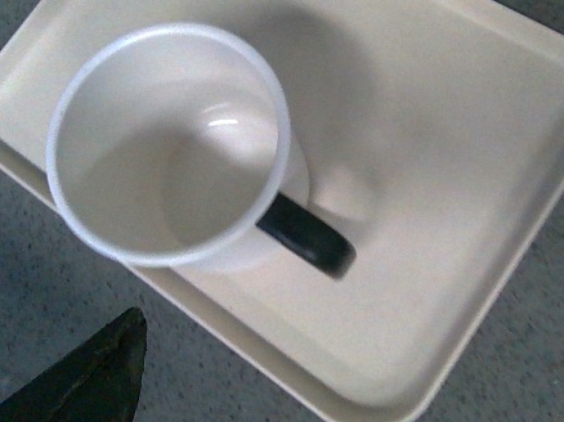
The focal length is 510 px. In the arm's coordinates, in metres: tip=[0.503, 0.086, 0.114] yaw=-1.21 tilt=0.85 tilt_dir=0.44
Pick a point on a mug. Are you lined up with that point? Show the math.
Mug: at (171, 156)
Spot straight below the gripper: (358, 359)
Offset right in the picture ≈ -0.099 m
Offset up in the picture ≈ 0.105 m
Picture right, in the arm's axes = (cos(yaw), sin(yaw)) = (cos(-1.21), sin(-1.21)) = (0.353, -0.936)
Picture up, in the arm's axes = (-sin(yaw), cos(yaw)) = (0.936, 0.353)
Move = offset right · picture right + offset up · picture up = -0.099 · (0.353, -0.936) + 0.105 · (0.936, 0.353) = (0.063, 0.130) m
Target = tip + move = (0.503, 0.086) + (0.063, 0.130) = (0.566, 0.216) m
Distance to move = √(0.063² + 0.130²) = 0.144 m
Lined up (within 0.02 m)? 0.144 ≥ 0.02, so no
